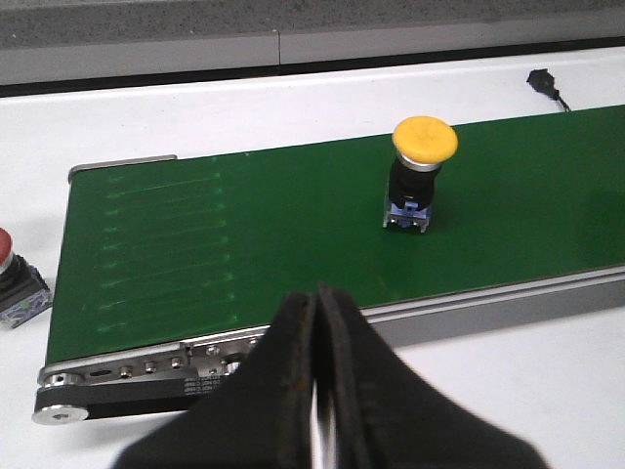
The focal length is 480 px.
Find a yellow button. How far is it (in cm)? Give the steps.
Pixel: (424, 139)
Edges: (393, 140), (457, 140)
Span in the image = 457 - 393 = 64 px
Real span ≈ 3.6 cm
Depth = focal length · real span / span in the image = 480 · 3.6 / 64 = 27.0 cm
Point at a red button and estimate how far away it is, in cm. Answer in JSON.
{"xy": [5, 238], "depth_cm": 31.3}
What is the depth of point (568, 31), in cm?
57.8
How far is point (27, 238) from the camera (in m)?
0.40
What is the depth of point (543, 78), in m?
0.53
